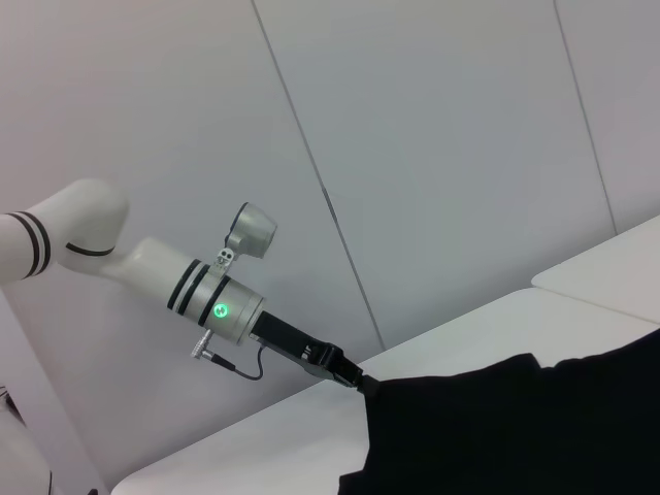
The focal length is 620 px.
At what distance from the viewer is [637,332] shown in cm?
63.3

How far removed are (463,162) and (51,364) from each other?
59.4 cm

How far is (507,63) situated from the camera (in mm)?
861

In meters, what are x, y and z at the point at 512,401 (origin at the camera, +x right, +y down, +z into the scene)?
(0.166, 0.144, 0.594)

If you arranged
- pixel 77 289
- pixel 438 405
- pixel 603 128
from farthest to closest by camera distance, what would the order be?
pixel 603 128, pixel 77 289, pixel 438 405

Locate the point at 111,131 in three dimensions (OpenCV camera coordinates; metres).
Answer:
(-0.265, -0.139, 0.743)

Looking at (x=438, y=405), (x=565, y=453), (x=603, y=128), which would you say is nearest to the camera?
(x=565, y=453)

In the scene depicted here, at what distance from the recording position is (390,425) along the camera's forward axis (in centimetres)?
63.2

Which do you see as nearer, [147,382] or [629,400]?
[629,400]

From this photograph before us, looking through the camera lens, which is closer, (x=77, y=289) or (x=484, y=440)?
(x=484, y=440)

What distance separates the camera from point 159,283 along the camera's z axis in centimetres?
60.6

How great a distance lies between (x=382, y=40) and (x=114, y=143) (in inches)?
14.14

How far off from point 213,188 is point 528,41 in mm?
471

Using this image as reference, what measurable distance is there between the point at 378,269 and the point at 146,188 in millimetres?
324

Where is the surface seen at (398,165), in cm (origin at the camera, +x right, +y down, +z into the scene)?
(8.5, -11.3, 84.7)

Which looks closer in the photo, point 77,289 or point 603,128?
point 77,289

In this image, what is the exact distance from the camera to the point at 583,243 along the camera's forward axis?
0.938m

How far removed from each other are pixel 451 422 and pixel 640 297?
0.906 ft

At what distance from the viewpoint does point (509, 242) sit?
2.977ft

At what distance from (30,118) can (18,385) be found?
780 millimetres

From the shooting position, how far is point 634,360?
58.4 centimetres

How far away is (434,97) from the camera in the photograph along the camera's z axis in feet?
2.766

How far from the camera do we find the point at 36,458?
67.17 inches
